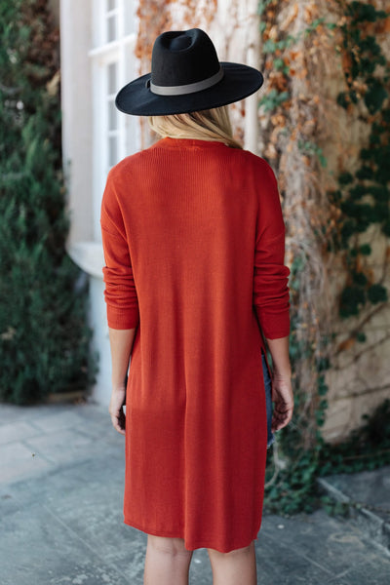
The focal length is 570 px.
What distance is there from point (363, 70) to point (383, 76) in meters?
0.21

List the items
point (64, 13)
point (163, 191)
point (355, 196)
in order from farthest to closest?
point (64, 13)
point (355, 196)
point (163, 191)

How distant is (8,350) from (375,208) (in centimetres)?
299

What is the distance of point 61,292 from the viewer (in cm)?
461

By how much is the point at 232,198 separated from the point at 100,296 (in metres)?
3.25

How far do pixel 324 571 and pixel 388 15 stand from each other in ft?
9.29

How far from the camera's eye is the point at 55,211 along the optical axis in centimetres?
461

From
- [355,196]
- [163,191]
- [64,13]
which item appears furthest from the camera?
[64,13]

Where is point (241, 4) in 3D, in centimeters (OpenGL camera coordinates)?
(23, 146, -291)

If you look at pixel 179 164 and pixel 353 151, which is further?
pixel 353 151

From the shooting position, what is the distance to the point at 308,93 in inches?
112

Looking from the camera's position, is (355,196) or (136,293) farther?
(355,196)

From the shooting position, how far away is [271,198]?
60.6 inches

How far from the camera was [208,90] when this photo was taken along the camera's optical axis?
1527mm

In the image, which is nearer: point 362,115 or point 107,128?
point 362,115

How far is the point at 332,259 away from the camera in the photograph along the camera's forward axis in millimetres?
3139

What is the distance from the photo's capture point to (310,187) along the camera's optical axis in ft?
9.59

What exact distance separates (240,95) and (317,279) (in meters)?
1.63

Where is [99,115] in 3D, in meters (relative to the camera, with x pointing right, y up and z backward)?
(-0.76, 1.42, -4.60)

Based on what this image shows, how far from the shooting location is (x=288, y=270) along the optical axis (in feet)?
5.48

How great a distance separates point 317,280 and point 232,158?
162 centimetres

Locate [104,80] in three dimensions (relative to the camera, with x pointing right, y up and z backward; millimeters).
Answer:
(-714, 1679, -4547)

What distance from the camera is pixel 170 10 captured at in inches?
133
